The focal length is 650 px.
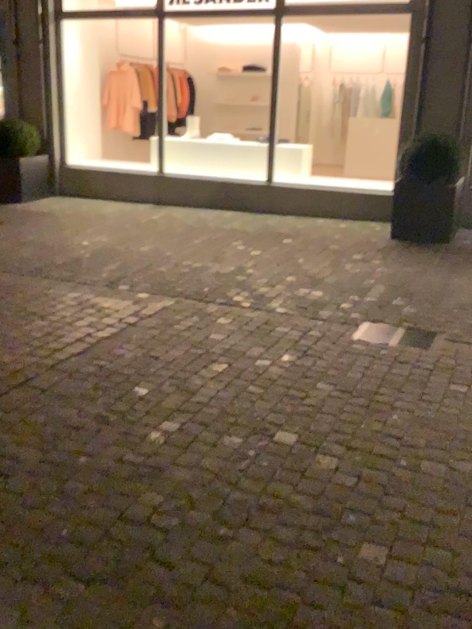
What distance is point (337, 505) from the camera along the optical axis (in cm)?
236

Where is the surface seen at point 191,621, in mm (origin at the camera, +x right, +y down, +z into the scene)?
(-124, 859, 1867)

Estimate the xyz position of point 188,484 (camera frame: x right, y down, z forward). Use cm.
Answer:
(-18, 64, 247)

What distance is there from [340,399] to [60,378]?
4.66ft

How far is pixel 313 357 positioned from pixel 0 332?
74.7 inches

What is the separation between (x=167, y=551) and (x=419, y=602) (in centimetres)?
78

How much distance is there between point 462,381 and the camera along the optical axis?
344 cm

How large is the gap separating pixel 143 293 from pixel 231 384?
172 cm

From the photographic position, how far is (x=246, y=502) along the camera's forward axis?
2.37 m

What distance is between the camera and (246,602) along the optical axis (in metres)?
1.93

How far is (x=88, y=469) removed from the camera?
2.56 metres

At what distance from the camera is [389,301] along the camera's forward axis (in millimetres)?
4782

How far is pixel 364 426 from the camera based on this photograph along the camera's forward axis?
2921 millimetres

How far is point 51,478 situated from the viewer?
8.20ft

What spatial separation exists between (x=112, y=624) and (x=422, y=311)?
3324 mm

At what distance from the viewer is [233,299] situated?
4.77m

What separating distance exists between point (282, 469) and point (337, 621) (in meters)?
0.75

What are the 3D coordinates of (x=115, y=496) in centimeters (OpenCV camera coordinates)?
(-44, 66, 239)
